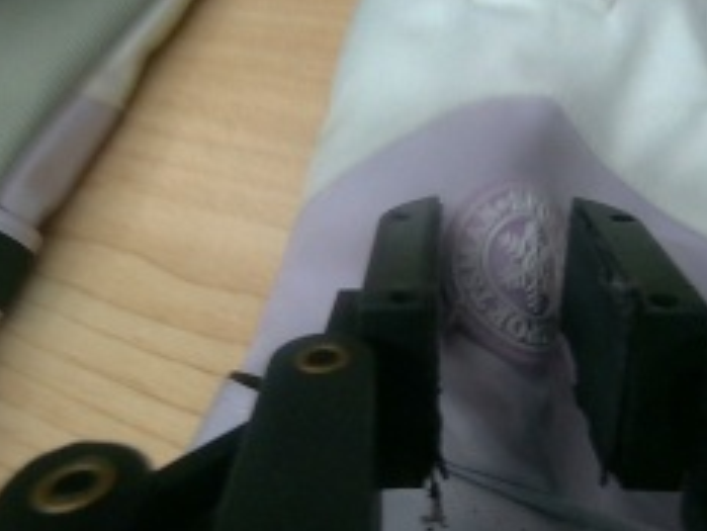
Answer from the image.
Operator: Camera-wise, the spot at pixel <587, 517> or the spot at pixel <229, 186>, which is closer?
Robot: the spot at pixel <587, 517>
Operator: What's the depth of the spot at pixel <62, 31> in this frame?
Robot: 18.3 cm
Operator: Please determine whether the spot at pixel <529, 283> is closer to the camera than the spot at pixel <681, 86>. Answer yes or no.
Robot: yes
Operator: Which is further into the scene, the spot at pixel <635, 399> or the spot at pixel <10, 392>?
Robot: the spot at pixel <10, 392>
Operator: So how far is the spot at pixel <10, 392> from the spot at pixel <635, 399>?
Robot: 15.2 cm
